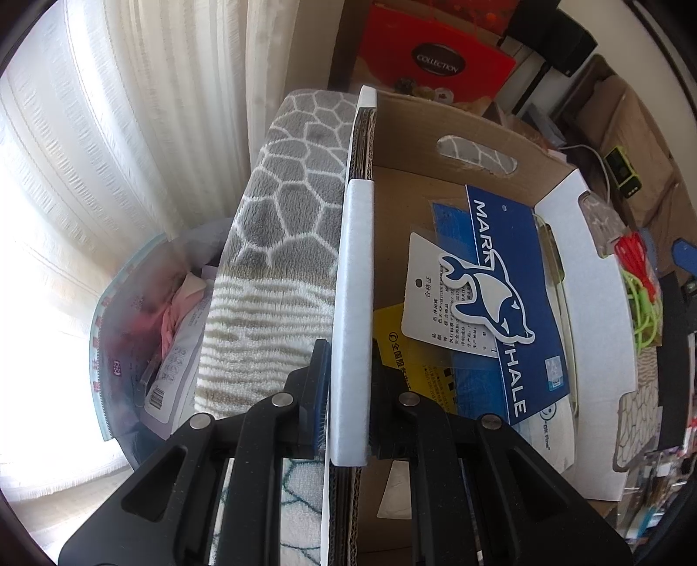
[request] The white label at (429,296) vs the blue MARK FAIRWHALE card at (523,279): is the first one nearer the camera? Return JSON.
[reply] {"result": true}
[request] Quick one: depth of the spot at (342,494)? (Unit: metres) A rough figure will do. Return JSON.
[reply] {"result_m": 0.06}
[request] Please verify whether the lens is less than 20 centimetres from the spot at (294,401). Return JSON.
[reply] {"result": true}
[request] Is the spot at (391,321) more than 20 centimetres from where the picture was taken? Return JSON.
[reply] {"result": false}
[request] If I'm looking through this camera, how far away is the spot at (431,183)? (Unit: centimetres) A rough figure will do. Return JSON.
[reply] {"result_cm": 18}
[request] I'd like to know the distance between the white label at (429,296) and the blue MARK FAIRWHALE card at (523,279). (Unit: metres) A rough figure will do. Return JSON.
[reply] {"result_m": 0.08}
